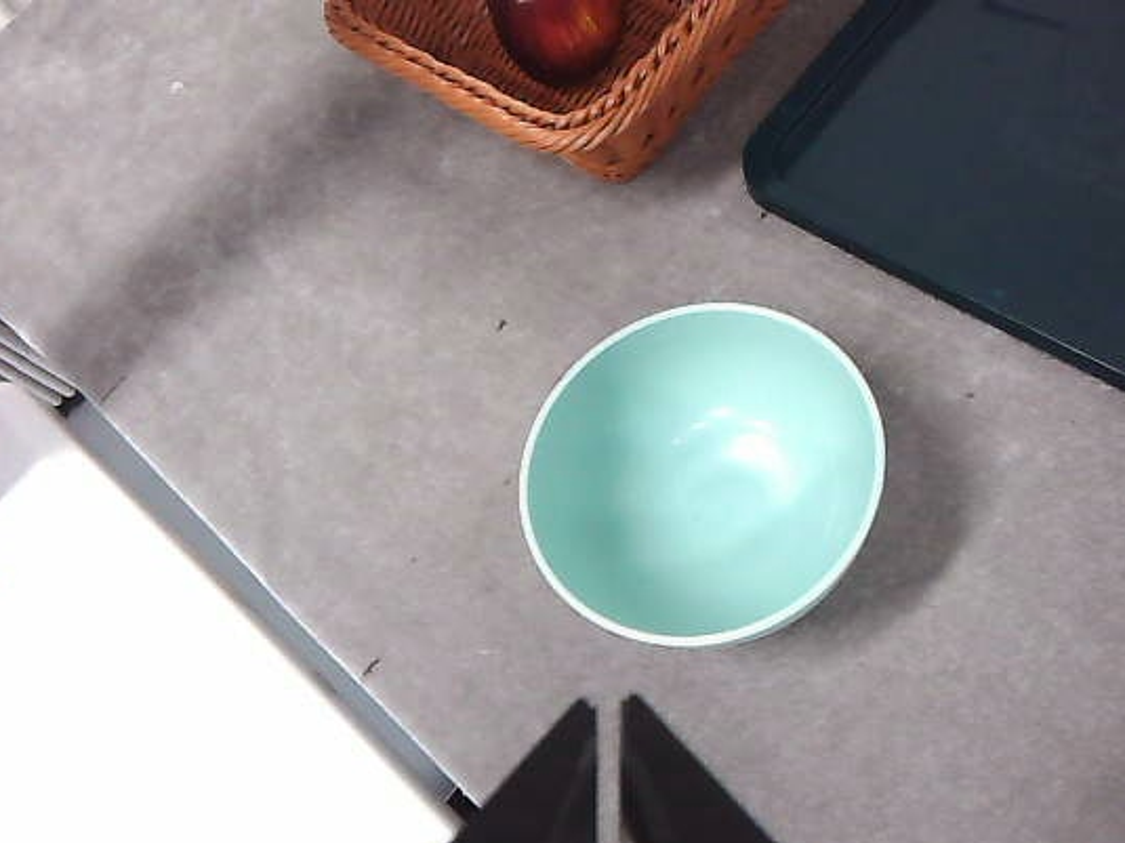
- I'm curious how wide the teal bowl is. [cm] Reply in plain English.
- Around 12 cm across.
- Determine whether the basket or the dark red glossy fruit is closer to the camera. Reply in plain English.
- The basket is closest.
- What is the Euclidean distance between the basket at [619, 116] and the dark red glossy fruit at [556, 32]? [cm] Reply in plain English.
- Estimated: 9 cm.
